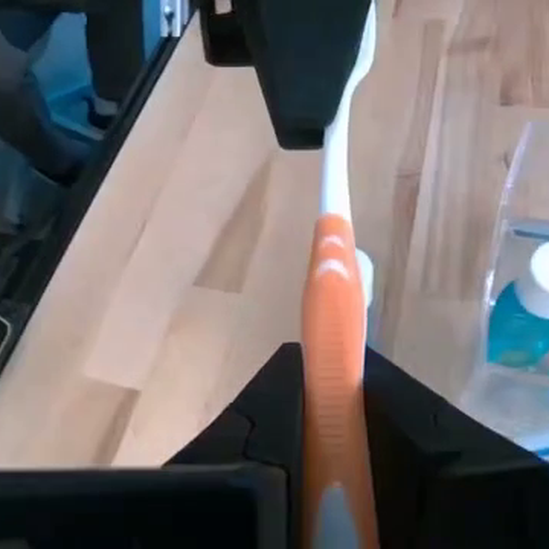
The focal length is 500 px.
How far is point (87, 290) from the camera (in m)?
0.317
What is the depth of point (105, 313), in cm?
30.7
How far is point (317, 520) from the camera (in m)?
0.076
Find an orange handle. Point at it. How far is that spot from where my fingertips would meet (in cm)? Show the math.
Where the fingertips would meet: pixel (327, 358), depth ≈ 10.9 cm
Orange handle: pixel (336, 433), depth ≈ 8.0 cm
Forward = object depth - fingertip depth = 8.0 - 10.9 = -2.9 cm
Right of the fingertips ≈ -0.1 cm
Down from the fingertips ≈ 0.7 cm
Distance = √(forward² + right² + down²) = √((-2.9)² + (-0.1)² + 0.7²) = 3.0 cm
